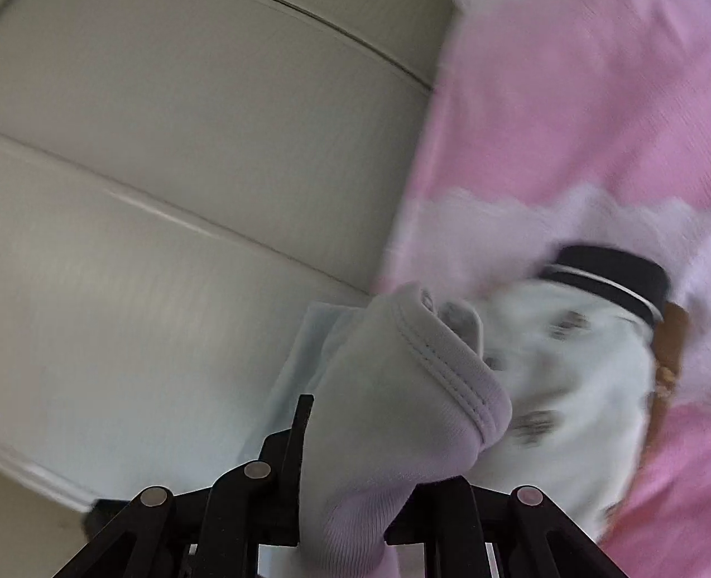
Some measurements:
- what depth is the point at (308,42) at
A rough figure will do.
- 0.94 meters.
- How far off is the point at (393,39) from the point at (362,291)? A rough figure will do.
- 0.99 meters.
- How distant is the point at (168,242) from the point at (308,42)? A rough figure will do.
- 0.81 meters.
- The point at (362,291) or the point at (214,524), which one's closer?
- The point at (214,524).
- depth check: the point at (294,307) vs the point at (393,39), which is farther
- The point at (393,39).
